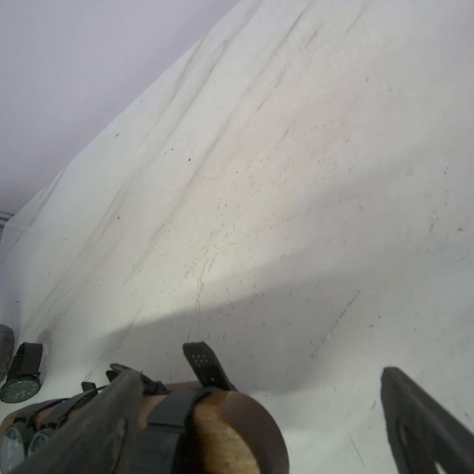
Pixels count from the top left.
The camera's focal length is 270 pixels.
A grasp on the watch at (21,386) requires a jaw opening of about 4.7 cm.
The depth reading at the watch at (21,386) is 35.0 cm.
